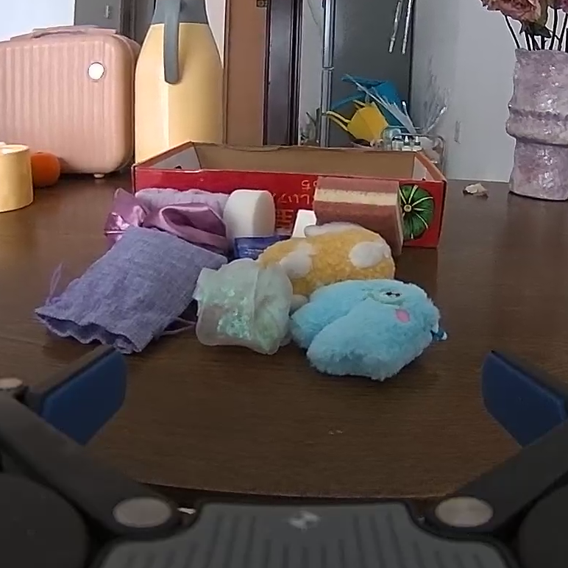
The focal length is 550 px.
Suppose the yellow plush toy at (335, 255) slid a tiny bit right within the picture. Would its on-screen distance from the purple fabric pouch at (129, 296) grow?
yes
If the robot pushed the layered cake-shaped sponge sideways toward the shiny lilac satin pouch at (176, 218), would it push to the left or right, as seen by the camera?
left
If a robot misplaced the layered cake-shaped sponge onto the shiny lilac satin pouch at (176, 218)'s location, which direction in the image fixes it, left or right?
right
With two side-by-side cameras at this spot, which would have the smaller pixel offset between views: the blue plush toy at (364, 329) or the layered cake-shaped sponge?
the layered cake-shaped sponge
